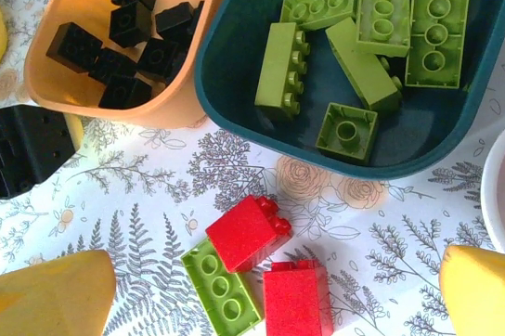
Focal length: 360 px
### How long is the green brick at <229, 305> physically?
around 0.063 m

### Please report the distance between the lens and the green brick at <229, 305>.
around 0.233 m

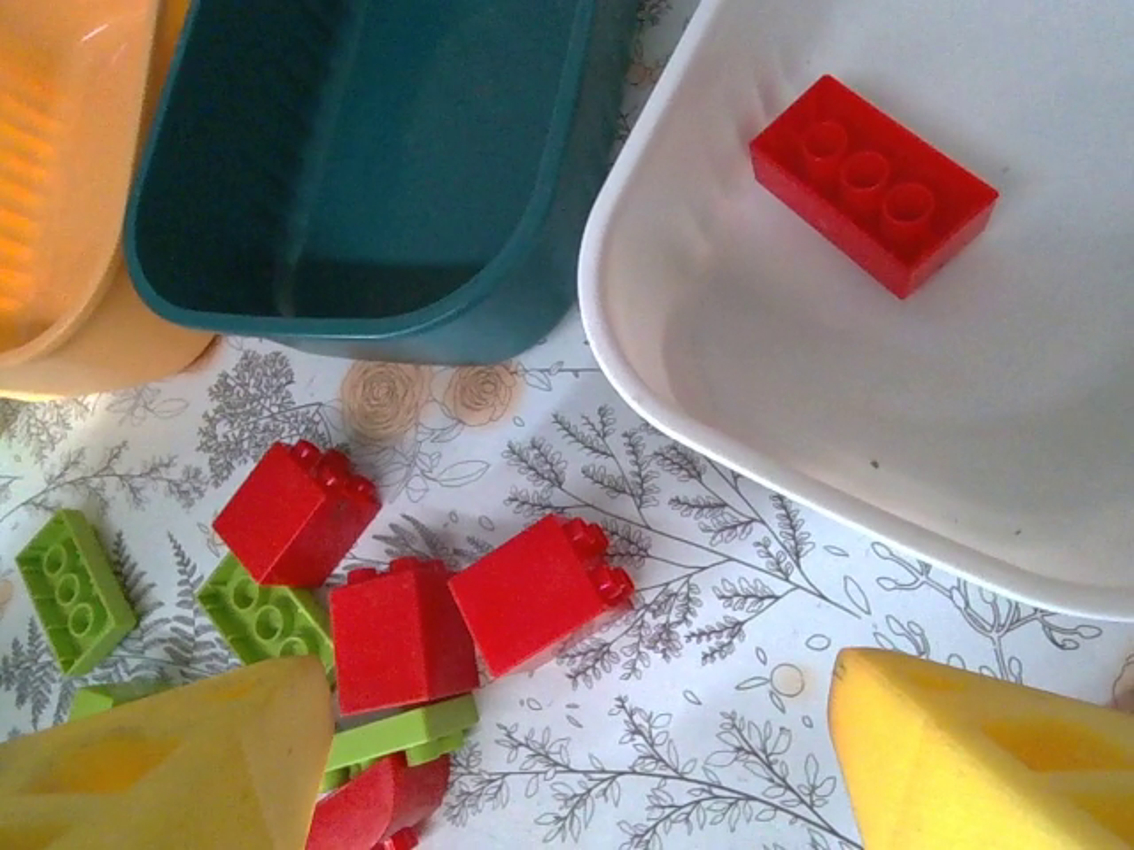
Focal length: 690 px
### How long is the glossy red brick at <899, 208> physically?
around 0.065 m

### Please report the distance between the lens and the glossy red brick at <899, 208>.
around 0.190 m

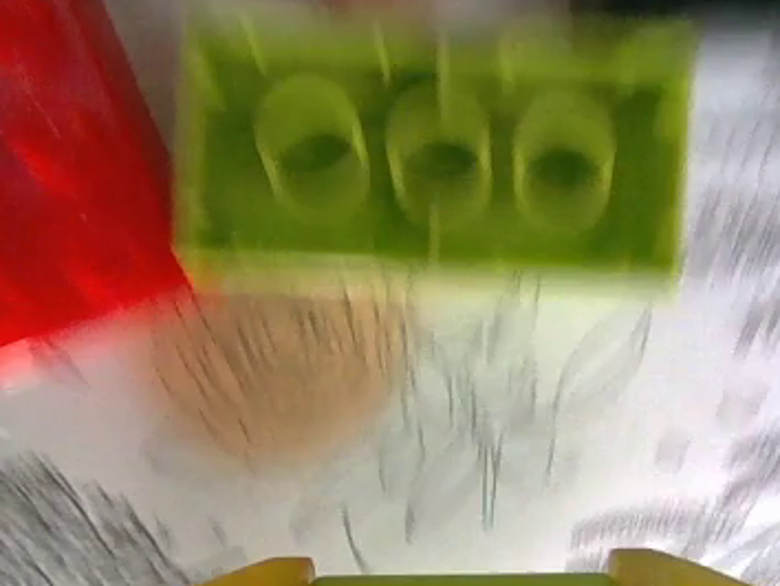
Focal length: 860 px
### Please report the distance between the lens and the green brick at <521, 150>.
around 0.112 m

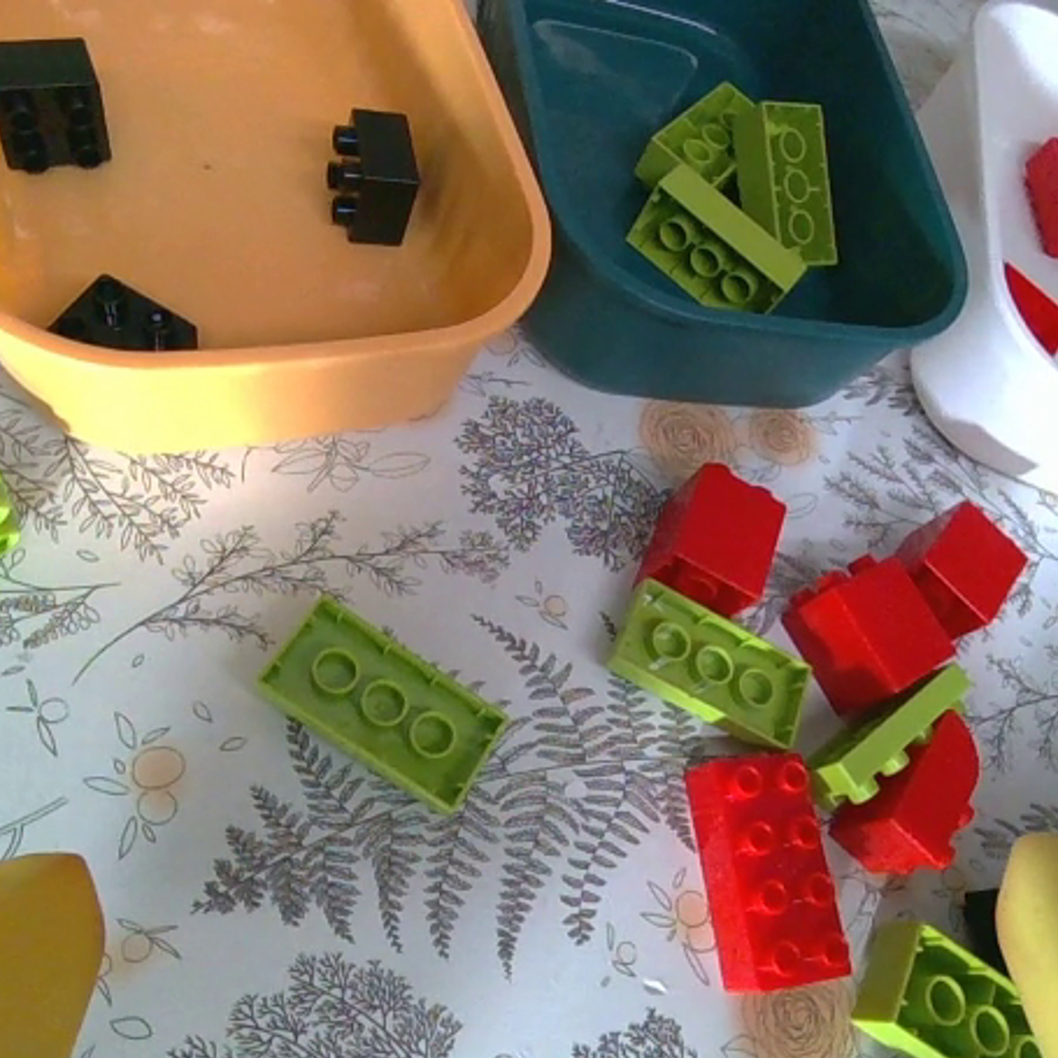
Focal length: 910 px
### Please report the distance between the lens and the orange tub.
around 0.224 m

